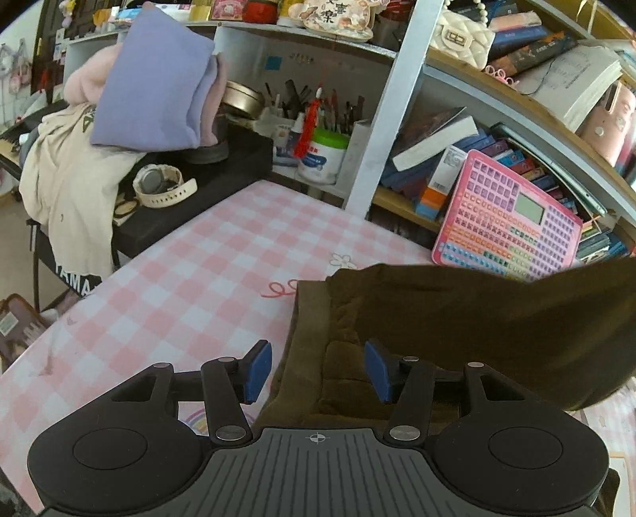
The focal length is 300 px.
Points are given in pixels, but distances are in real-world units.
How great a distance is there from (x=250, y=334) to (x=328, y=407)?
0.342 feet

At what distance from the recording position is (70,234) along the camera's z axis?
1.025 ft

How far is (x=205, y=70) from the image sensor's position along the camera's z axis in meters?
0.35

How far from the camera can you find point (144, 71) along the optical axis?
11.44 inches

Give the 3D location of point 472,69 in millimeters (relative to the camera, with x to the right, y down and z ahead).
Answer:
(247, -327, 344)

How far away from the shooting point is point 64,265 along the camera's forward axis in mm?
335

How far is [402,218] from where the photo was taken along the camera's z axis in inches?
23.25

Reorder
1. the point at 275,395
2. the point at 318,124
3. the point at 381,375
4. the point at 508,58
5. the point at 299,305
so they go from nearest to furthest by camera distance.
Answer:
1. the point at 381,375
2. the point at 275,395
3. the point at 299,305
4. the point at 508,58
5. the point at 318,124

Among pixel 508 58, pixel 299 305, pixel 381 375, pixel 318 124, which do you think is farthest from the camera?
pixel 318 124

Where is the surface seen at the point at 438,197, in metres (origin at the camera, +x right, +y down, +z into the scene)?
(0.215, -0.138, 0.491)

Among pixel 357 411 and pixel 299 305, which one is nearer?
pixel 357 411

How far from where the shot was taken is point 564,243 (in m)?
0.44

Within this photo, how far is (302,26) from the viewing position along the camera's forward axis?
41.1 cm

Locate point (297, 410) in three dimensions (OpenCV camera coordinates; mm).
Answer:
(-16, 101, 203)

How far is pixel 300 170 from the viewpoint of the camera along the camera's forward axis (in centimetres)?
58.8

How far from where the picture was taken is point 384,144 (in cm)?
45.0

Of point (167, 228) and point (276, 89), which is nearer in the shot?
point (167, 228)

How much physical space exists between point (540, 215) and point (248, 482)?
1.994 feet

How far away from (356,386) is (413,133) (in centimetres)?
45.8

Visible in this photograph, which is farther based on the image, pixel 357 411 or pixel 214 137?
pixel 214 137

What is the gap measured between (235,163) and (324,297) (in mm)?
296

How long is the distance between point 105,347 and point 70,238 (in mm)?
229

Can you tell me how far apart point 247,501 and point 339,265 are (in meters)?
0.36
